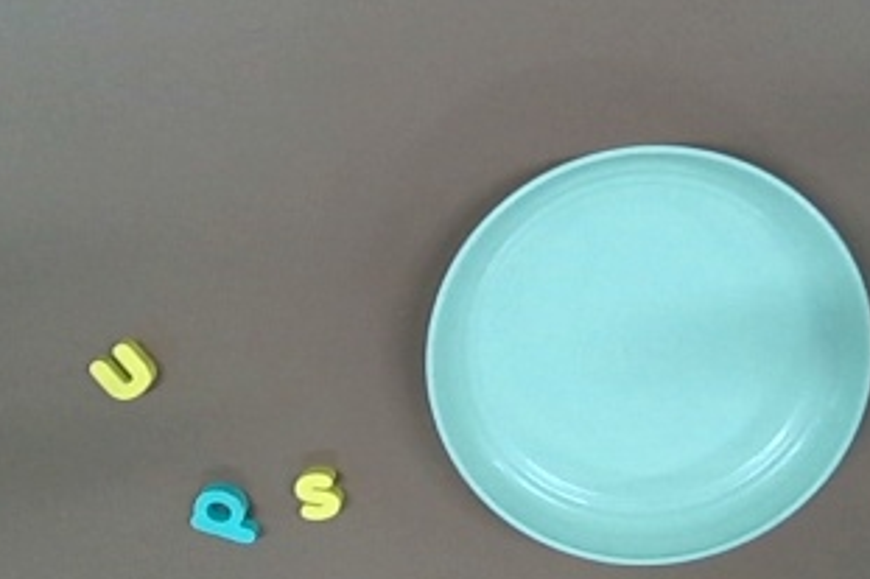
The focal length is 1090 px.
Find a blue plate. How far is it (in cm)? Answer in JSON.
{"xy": [650, 348], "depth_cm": 49.7}
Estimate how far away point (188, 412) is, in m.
0.51
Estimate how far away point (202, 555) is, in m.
0.53
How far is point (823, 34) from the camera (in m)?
0.46
